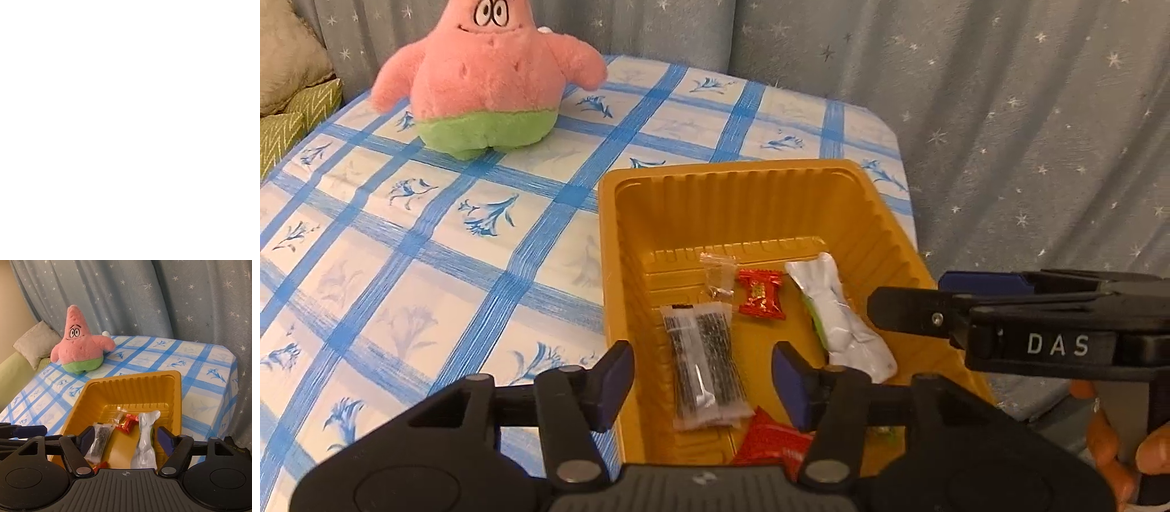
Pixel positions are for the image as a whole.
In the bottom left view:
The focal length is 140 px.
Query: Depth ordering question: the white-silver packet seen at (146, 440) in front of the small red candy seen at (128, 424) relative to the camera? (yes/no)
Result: yes
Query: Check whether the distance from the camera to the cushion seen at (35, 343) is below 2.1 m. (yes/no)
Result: yes
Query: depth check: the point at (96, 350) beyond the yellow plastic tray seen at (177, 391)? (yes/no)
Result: yes
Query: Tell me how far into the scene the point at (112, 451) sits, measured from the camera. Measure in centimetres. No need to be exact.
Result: approx. 26 cm
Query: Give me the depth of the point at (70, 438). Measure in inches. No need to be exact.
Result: approx. 3 in
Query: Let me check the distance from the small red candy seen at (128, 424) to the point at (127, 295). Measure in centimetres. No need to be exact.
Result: approx. 65 cm
